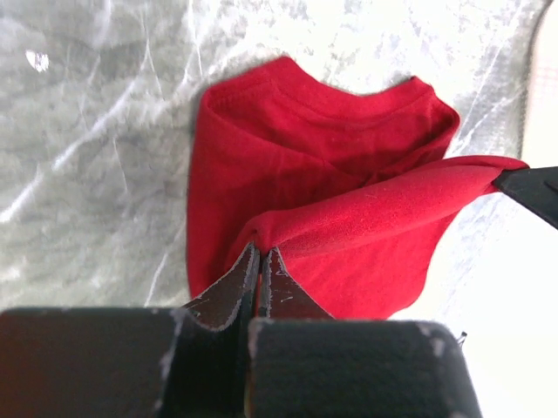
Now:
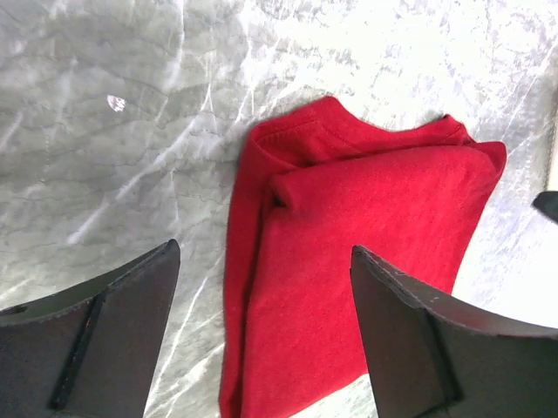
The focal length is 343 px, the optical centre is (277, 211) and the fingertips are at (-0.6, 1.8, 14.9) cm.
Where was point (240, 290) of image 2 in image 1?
[204, 266]
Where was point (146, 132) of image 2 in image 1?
[79, 95]
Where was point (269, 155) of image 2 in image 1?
[224, 121]
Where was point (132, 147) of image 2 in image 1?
[63, 112]
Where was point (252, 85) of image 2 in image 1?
[197, 43]
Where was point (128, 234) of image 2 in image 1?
[71, 209]
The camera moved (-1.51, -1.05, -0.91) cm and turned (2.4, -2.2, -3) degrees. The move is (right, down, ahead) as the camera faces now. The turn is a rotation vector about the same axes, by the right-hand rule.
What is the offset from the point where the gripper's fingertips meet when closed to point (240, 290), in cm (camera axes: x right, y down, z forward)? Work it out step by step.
Match in image 1: (204, 266)
Lens distortion: small
Corrected for the turn = (204, 266) rotated by (-2.4, 2.2, 3) degrees = (214, 277)
Shift in x = 214 − 240 = -26 px
Pixels from centre = 214 − 277 = -63 px
Depth = (focal length × move right − pixels from centre × move ahead) ÷ shift = (343 × (-1.51) − (-63) × (-0.91)) ÷ (-26) = (-517.93 − 57.33) ÷ (-26) = -575.26 ÷ (-26) = 22.1 cm
Right of the camera = (x − centre x) × depth ÷ focal length = (240 − 277) × 22.1 ÷ 343 = -2.4 cm
Down from the camera = (y − centre y) × depth ÷ focal length = (290 − 211) × 22.1 ÷ 343 = 5.1 cm
From the fingertips = (right, down, depth) − fingertips = (-2.4, 5.1, 22.1) − (-0.6, 1.8, 14.9) = (-1.8, 3.3, 7.2) cm
If I closed now, would that point be between the fingertips? no
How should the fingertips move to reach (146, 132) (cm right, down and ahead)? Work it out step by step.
Match in image 1: (79, 95)
Lens distortion: small
Corrected for the turn = (79, 95) rotated by (-2.4, 2.2, 3) degrees = (104, 104)
Shift in x = 104 − 146 = -42 px
Pixels from centre = 104 − 277 = -173 px
Depth = (focal length × move right − pixels from centre × move ahead) ÷ shift = (343 × (-1.51) − (-173) × (-0.91)) ÷ (-42) = (-517.93 − 157.43) ÷ (-42) = -675.36 ÷ (-42) = 16.1 cm
Right of the camera = (x − centre x) × depth ÷ focal length = (146 − 277) × 16.1 ÷ 343 = -6.1 cm
Down from the camera = (y − centre y) × depth ÷ focal length = (132 − 211) × 16.1 ÷ 343 = -3.7 cm
From the fingertips = (right, down, depth) − fingertips = (-6.1, -3.7, 16.1) − (-0.6, 1.8, 14.9) = (-5.5, -5.5, 1.2) cm
If I closed now, would that point be between the fingertips? no
